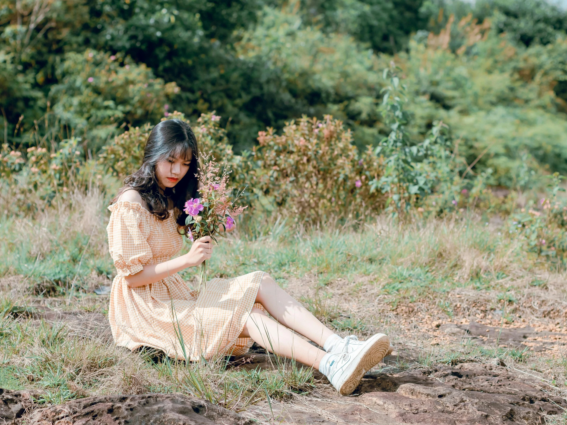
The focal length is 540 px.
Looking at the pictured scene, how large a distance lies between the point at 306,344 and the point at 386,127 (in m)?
7.65

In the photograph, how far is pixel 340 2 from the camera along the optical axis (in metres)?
14.6

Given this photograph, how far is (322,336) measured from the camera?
2700mm

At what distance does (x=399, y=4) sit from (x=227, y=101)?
907 centimetres

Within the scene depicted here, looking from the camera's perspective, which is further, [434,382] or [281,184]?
[281,184]

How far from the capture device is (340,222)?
525 cm

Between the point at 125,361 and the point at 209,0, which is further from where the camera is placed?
the point at 209,0

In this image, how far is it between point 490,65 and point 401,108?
978 centimetres

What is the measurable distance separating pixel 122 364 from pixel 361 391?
1.17 metres

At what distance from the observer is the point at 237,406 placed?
235cm

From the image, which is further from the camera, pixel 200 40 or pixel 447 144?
pixel 200 40

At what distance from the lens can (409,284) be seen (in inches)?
159

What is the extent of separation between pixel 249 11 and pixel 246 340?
7534mm

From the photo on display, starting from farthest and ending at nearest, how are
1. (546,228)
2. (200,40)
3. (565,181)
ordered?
(565,181), (200,40), (546,228)

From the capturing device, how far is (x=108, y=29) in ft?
26.2

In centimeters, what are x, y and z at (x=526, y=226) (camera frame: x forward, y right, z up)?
(476, 213, -12)

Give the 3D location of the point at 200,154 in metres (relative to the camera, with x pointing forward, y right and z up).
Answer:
(3.04, -0.47, 0.33)

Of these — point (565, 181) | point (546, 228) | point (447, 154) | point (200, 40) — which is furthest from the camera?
point (565, 181)

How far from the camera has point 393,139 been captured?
5189mm

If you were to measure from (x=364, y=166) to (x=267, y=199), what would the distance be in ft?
3.38

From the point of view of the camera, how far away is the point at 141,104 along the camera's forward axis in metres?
7.23

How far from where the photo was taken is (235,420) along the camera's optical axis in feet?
7.11

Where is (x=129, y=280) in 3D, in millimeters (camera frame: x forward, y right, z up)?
(2774, -792, -348)
